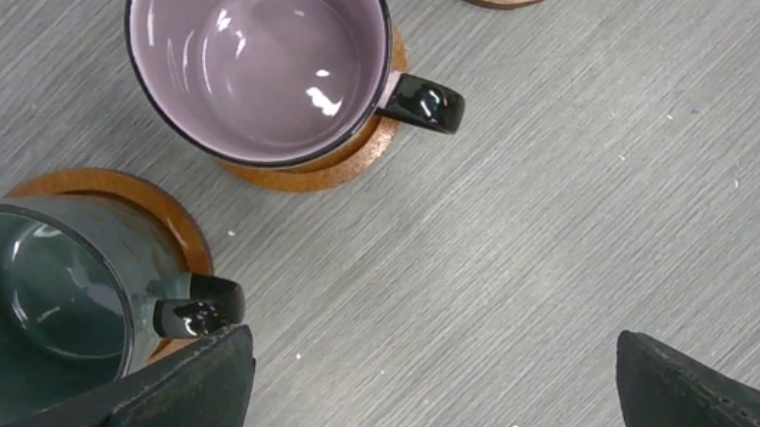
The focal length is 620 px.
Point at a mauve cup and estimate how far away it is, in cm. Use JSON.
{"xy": [258, 26], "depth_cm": 28.3}
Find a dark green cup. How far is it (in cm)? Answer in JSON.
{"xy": [26, 291], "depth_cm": 28.9}
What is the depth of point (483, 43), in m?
0.32
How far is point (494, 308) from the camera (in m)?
0.34
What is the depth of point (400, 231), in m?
0.33
